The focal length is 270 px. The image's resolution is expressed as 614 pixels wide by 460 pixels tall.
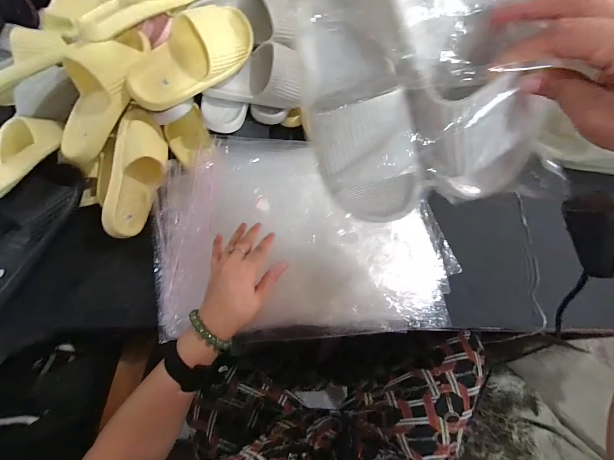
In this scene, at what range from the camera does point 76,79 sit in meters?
0.47

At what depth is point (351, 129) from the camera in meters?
0.27

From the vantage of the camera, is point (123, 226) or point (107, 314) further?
point (107, 314)

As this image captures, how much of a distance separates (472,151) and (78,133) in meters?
0.62

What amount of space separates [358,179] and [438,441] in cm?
51.2

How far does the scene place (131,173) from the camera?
1.596ft

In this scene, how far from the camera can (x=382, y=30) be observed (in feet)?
0.80

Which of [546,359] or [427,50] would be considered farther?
[546,359]

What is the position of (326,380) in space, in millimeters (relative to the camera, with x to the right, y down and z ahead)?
(62, 479, 860)

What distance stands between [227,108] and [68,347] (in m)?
0.69

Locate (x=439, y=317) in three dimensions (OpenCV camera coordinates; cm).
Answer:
(20.9, 13.7, 42.4)

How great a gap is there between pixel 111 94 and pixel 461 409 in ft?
2.77

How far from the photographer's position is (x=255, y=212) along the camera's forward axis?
501mm

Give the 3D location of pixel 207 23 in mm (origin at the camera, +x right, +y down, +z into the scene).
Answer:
(-171, -355, 465)

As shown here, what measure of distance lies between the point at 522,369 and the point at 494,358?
6.8 cm

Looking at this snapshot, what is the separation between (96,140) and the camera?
487 mm

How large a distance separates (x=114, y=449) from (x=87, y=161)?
0.46 metres

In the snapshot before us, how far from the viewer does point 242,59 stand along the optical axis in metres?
0.52

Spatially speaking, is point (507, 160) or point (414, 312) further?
point (414, 312)

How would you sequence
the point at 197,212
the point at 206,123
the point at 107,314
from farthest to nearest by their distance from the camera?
1. the point at 107,314
2. the point at 206,123
3. the point at 197,212

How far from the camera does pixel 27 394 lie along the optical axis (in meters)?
0.60

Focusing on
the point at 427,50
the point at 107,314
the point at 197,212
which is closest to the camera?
the point at 427,50

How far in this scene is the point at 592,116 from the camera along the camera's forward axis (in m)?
0.18
